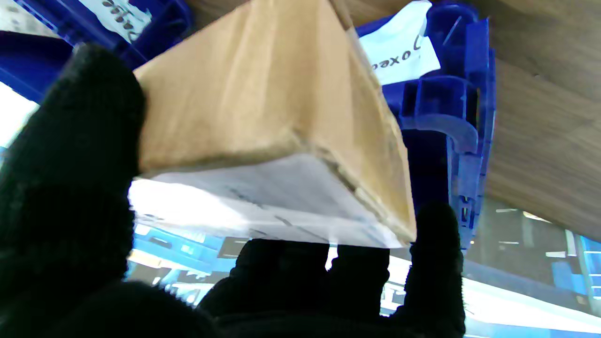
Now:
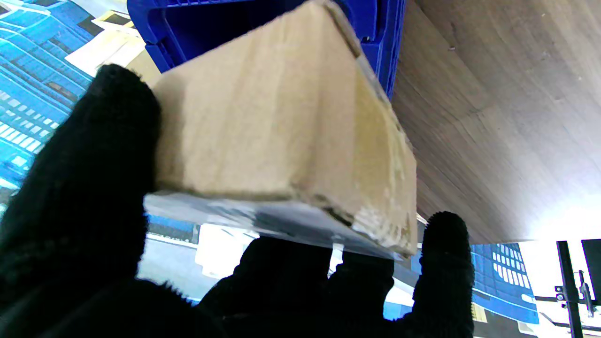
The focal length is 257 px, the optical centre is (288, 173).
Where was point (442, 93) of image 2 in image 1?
[538, 113]
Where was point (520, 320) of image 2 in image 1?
out of view
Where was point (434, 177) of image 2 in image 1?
[556, 186]
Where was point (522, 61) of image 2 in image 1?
out of view
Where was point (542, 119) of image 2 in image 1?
out of view
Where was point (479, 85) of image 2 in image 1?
[582, 99]
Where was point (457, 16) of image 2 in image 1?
[532, 50]
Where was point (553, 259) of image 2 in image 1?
out of view
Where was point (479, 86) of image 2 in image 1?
[583, 99]
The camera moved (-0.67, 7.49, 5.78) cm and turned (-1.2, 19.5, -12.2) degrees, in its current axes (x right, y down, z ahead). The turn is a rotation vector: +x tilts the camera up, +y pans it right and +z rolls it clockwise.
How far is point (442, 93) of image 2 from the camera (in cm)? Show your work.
In image 1: (538, 113)
Lens distortion: small
Without the rotation = (538, 113) rotated by (1.2, -19.5, 12.2) degrees = (413, 156)
Shift in y = 156 - 93 = 63 px
Pixels from centre = 156 - 173 = -17 px
Depth = (focal length * move down - pixels from centre * move ahead) / shift = (257 * 7.49 - (-17) * 5.78) / 63 = (1924.93 - (-98.26)) / 63 = 2023.19 / 63 = 32.1 cm
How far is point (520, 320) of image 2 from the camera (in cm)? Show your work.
In image 1: out of view, so can't triangulate
Depth ~ 54.6 cm
